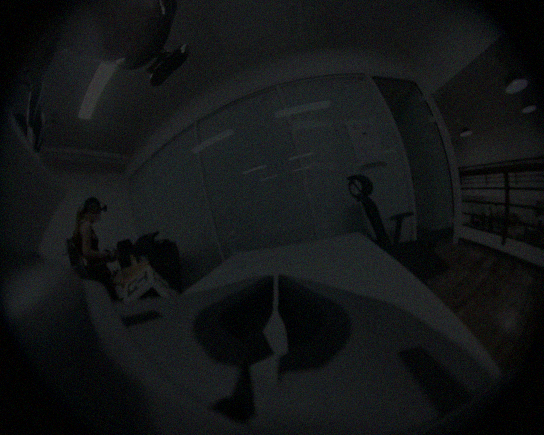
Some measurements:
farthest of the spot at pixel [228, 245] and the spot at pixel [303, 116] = the spot at pixel [228, 245]
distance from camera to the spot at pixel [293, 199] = 117.9 cm
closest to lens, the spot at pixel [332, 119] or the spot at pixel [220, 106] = the spot at pixel [332, 119]
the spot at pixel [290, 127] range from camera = 109.8 cm
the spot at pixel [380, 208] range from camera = 102.7 cm
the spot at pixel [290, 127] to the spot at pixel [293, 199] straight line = 70.8 cm
